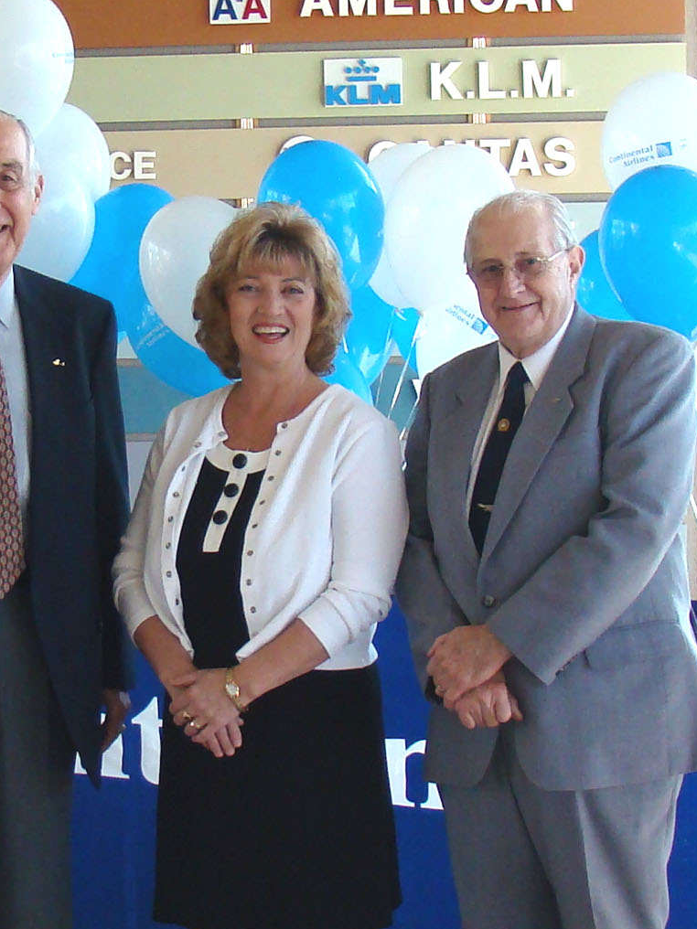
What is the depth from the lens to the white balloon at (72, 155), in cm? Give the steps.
Edge pixels: (37, 139), (110, 184)
True span across the view ≈ 18.8 cm
Span in the image = sqrt((110 - 37)^2 + (184 - 139)^2) = 86 px
Focal length ≈ 1440 px
Depth = focal length * true span / span in the image = 1440 * 18.8 / 86 = 314.8 cm
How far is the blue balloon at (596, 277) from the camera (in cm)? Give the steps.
Edge pixels: (590, 233), (623, 321)
True span across the view ≈ 20.4 cm
Span in the image = sqrt((623 - 590)^2 + (321 - 233)^2) = 94 px
Depth = focal length * true span / span in the image = 1440 * 20.4 / 94 = 312.5 cm
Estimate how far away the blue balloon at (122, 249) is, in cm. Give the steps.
Edge pixels: (167, 193), (120, 331)
True span across the view ≈ 32.7 cm
Span in the image = sqrt((167 - 120)^2 + (331 - 193)^2) = 146 px
Depth = focal length * true span / span in the image = 1440 * 32.7 / 146 = 322.5 cm
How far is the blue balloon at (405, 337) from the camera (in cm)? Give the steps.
Edge pixels: (410, 308), (404, 361)
True span across the view ≈ 12.9 cm
Span in the image = sqrt((410 - 404)^2 + (361 - 308)^2) = 53 px
Depth = focal length * true span / span in the image = 1440 * 12.9 / 53 = 350.5 cm
